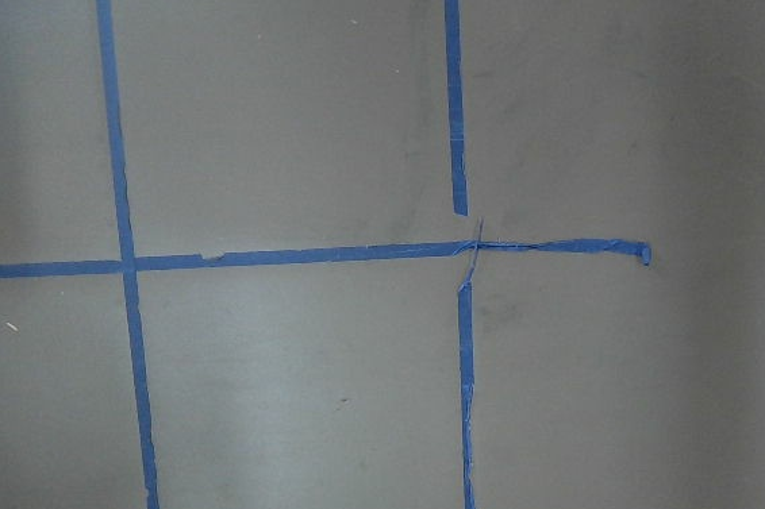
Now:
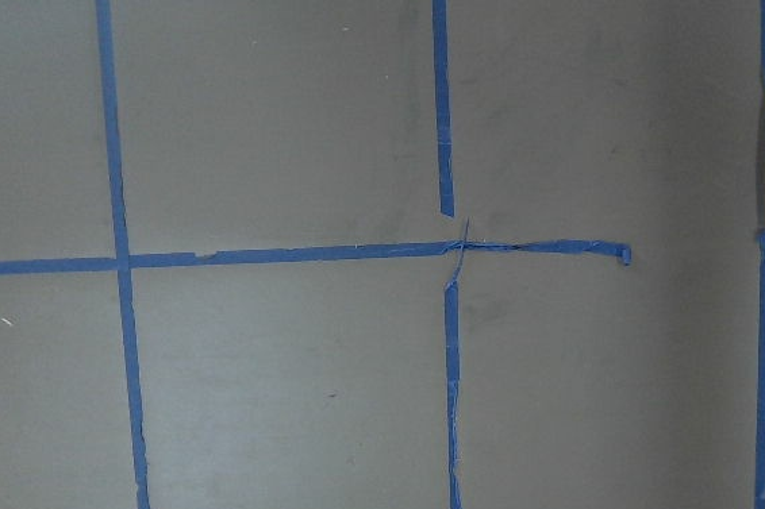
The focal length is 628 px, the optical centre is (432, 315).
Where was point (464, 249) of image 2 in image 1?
[478, 249]
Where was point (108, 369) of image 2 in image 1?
[116, 374]
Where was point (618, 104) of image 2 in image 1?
[638, 97]
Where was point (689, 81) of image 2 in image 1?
[713, 72]
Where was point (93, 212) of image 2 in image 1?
[97, 214]
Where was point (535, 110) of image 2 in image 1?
[552, 103]
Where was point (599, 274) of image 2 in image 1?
[618, 274]
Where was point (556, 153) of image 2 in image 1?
[573, 148]
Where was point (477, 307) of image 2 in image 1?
[492, 308]
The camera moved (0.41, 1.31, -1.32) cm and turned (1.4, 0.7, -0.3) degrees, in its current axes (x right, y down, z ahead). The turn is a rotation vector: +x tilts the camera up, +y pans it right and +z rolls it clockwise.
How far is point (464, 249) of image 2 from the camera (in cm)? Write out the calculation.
In image 1: (478, 249)
Lens distortion: small
Without the rotation = (478, 249) rotated by (-1.4, -0.7, 0.3) degrees = (471, 265)
Disparity in y = 265 - 249 = 16 px
Pixels from centre = 265 - 315 = -50 px
Depth = (focal length · move down - pixels from centre · move ahead) / disparity = (628 · 1.31 - (-50) · (-1.32)) / 16 = (822.68 - 66) / 16 = 756.68 / 16 = 47.3 cm
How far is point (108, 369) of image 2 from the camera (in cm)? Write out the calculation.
In image 1: (116, 374)
Lens distortion: small
Without the rotation = (116, 374) rotated by (-1.4, -0.7, 0.3) degrees = (105, 388)
Disparity in y = 388 - 369 = 19 px
Pixels from centre = 388 - 315 = 73 px
Depth = (focal length · move down - pixels from centre · move ahead) / disparity = (628 · 1.31 - 73 · (-1.32)) / 19 = (822.68 - (-96.36)) / 19 = 919.04 / 19 = 48.4 cm
